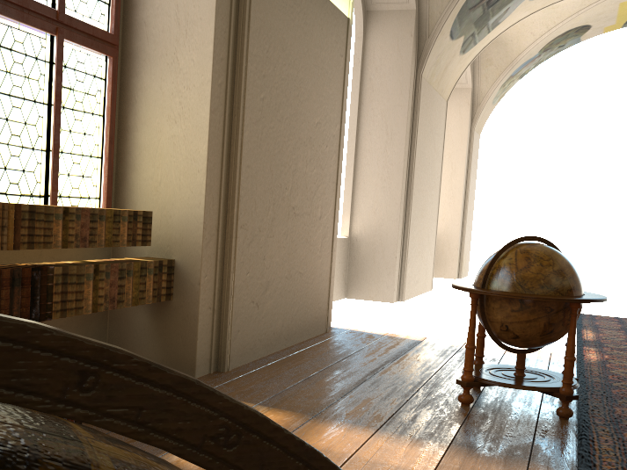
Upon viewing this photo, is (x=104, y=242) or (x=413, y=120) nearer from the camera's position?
(x=104, y=242)

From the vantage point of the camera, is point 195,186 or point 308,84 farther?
point 308,84

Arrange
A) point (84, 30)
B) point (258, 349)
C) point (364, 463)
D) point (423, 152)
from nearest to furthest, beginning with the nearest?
point (364, 463) < point (84, 30) < point (258, 349) < point (423, 152)

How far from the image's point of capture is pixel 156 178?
22.5 ft

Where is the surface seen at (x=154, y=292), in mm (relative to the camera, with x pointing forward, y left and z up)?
(6494, 1335, -487)

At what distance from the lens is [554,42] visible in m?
21.4

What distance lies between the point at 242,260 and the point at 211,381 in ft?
4.06

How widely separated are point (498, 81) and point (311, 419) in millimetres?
17364

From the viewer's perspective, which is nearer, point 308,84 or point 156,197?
point 156,197

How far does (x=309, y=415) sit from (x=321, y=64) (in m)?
4.69

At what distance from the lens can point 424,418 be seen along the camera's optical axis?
233 inches

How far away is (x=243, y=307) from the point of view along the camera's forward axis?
741 cm

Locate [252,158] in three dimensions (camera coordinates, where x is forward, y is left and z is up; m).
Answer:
(7.39, 0.57, 0.72)

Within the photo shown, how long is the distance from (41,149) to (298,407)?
280cm

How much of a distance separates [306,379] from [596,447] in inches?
103

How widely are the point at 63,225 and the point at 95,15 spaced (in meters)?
2.16

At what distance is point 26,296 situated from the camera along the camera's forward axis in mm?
4948

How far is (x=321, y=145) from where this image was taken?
9.31 metres

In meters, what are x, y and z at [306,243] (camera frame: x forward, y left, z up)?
(9.05, 0.08, -0.10)

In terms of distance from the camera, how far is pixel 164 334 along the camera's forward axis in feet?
22.4

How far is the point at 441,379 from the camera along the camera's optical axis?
7.47 metres

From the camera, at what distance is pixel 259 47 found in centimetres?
737

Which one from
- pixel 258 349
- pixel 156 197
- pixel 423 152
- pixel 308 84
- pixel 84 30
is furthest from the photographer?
pixel 423 152
